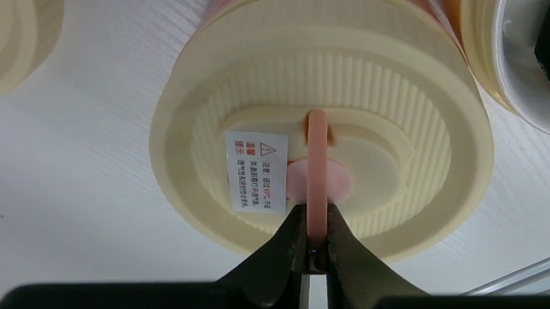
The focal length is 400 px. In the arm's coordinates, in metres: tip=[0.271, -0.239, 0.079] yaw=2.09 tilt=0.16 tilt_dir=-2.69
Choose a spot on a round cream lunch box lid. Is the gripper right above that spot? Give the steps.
Round cream lunch box lid: pixel (370, 60)
Where the gripper would land: (315, 113)
Offset right in the image ≈ 0.015 m
Offset up in the image ≈ 0.061 m
Image right, in the arm's axes = (cos(yaw), sin(yaw)) = (cos(2.09), sin(2.09)) = (-0.496, 0.868)
Image up, in the arm's axes = (-sin(yaw), cos(yaw)) = (-0.868, -0.496)
Move = offset right * image right + offset up * image up = 0.015 * (-0.496, 0.868) + 0.061 * (-0.868, -0.496) = (-0.060, -0.017) m
Target = tip + move = (0.271, -0.239) + (-0.060, -0.017) = (0.211, -0.256) m
Length of the move = sqrt((-0.060)^2 + (-0.017)^2) = 0.062 m
Lined up (within 0.02 m)? 0.062 >= 0.02, so no
